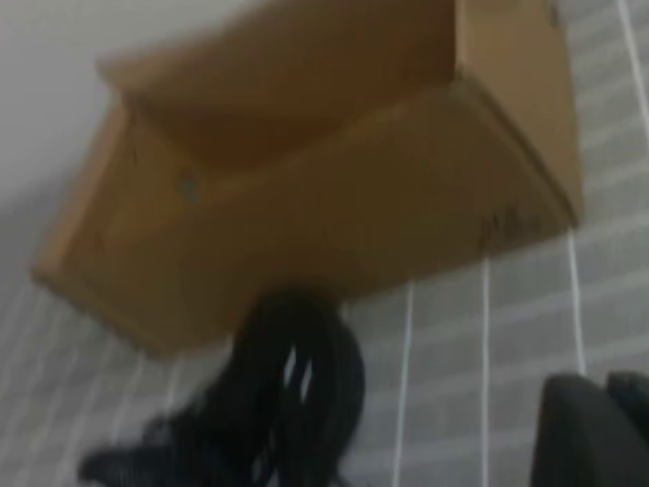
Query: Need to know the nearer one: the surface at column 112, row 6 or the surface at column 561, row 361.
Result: surface at column 561, row 361
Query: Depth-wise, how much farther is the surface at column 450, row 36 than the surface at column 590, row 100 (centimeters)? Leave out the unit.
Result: 8.0
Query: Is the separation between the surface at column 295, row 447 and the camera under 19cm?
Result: No.
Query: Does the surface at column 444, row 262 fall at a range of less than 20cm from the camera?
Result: No.
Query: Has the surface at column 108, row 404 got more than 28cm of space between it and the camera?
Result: Yes.
